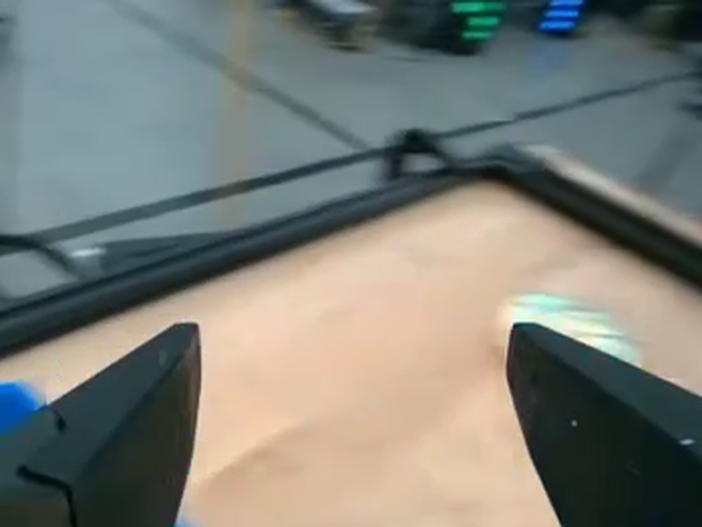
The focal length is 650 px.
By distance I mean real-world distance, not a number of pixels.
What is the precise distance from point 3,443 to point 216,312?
326mm

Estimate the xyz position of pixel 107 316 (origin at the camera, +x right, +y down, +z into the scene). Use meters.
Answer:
(-0.136, 0.030, 0.354)

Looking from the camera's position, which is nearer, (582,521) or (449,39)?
(582,521)

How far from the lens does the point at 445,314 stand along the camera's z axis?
45.8 centimetres

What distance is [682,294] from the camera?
1.943 feet

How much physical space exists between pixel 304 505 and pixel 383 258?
232 millimetres

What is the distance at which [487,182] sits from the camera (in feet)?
2.234

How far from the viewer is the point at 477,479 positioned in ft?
1.124

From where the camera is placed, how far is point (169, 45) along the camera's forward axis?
10.719 feet

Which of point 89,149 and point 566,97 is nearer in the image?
point 89,149

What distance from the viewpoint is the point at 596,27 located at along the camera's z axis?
5.470 m

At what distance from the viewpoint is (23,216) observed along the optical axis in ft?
5.796

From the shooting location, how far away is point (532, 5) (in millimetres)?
5350

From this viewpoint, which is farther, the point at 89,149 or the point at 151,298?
the point at 89,149

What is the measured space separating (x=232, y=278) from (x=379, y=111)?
297.6 centimetres

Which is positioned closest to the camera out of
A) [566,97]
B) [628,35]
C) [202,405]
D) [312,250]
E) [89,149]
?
[202,405]

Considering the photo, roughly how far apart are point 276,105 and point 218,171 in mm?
797

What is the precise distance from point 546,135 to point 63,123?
248.9cm

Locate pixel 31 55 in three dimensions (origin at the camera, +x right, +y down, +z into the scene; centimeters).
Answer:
(-140.1, -91.1, 269.5)

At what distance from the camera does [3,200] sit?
1.801 metres

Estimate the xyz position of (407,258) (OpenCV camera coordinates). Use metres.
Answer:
(0.042, -0.004, 0.505)

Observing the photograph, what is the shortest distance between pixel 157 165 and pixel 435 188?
5.911 feet

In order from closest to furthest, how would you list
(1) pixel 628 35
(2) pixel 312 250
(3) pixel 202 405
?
(3) pixel 202 405
(2) pixel 312 250
(1) pixel 628 35
